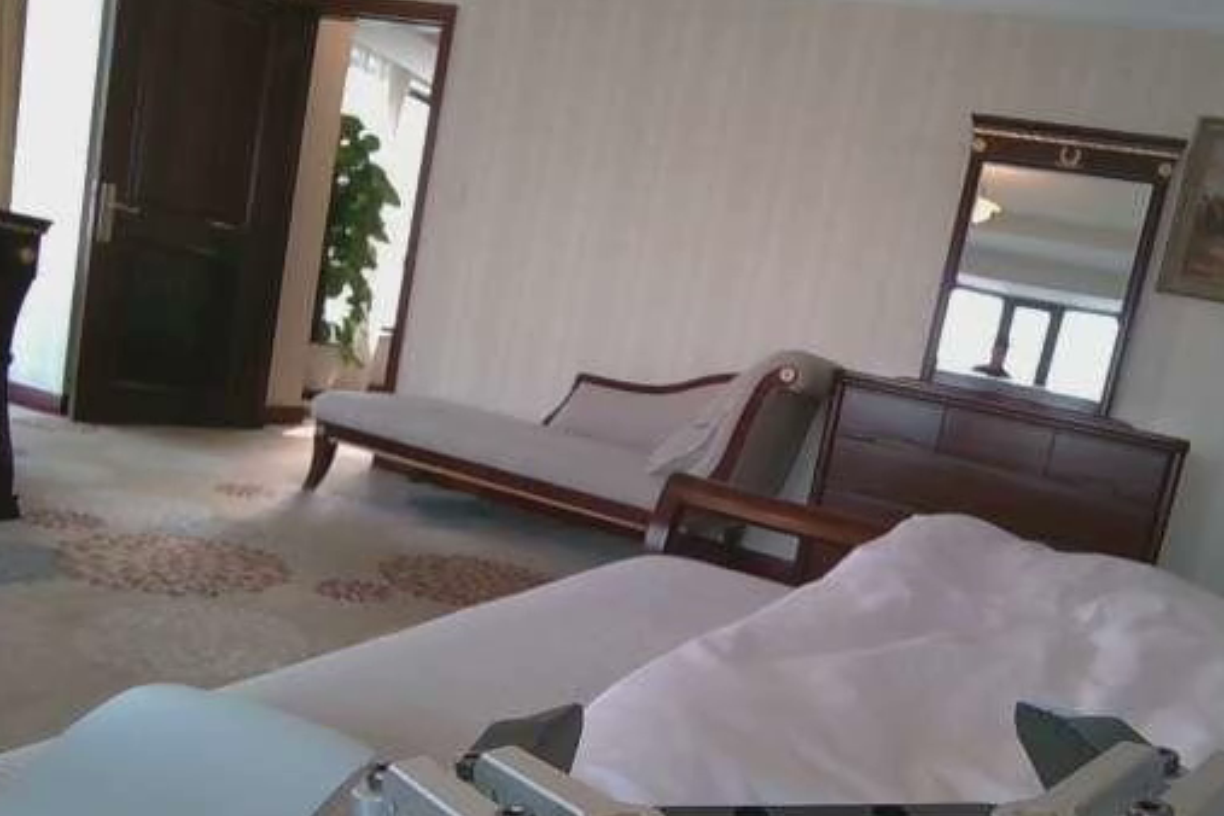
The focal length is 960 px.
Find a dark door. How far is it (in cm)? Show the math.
Position in the image: (179, 179)
Endpoints: (100, 173), (290, 196)
Apparent size = sqrt((290 - 100)^2 + (196 - 173)^2) = 191 px
Actual size ≈ 77.9 cm
Depth = focal length * actual size / apparent size = 960 * 77.9 / 191 = 391.5 cm
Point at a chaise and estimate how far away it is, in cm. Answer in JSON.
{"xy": [551, 433], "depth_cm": 353.5}
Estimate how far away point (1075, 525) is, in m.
3.031
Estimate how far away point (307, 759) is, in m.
0.618
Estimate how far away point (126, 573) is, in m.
2.285
